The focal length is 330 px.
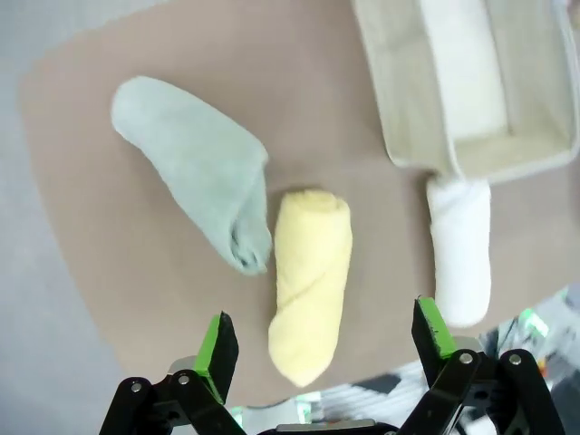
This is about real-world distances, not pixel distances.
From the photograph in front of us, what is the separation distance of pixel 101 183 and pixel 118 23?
0.647 ft

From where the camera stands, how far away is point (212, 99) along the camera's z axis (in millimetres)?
347

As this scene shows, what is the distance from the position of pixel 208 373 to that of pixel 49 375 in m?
2.093

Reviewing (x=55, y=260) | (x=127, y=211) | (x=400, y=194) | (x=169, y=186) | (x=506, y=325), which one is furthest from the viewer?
(x=55, y=260)

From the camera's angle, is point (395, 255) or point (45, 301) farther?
point (45, 301)

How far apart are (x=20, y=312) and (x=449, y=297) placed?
1.888 metres

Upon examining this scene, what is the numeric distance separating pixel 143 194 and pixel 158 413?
325mm

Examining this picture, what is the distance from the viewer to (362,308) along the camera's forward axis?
0.462 metres

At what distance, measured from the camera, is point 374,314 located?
1.540 ft

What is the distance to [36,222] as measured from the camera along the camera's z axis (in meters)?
1.160

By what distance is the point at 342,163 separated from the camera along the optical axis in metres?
0.390

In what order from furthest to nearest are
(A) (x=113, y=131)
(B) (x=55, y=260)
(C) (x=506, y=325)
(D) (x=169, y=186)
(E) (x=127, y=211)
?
(B) (x=55, y=260), (C) (x=506, y=325), (E) (x=127, y=211), (A) (x=113, y=131), (D) (x=169, y=186)

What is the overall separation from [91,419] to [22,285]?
3.313 ft

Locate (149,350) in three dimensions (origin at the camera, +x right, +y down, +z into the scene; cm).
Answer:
(-21.1, 19.5, 44.3)

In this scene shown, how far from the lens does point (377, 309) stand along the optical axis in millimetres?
466

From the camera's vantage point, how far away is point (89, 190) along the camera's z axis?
0.359 m

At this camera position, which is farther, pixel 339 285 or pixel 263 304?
pixel 263 304

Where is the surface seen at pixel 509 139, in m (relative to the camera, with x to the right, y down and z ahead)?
(0.299, -0.111, 0.363)

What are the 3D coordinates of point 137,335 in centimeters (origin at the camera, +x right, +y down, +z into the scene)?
(-22.3, 16.9, 43.2)

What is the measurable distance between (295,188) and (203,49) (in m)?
0.197

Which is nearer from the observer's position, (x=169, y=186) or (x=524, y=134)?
(x=169, y=186)

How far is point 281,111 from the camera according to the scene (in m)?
0.362

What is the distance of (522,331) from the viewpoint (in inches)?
28.74
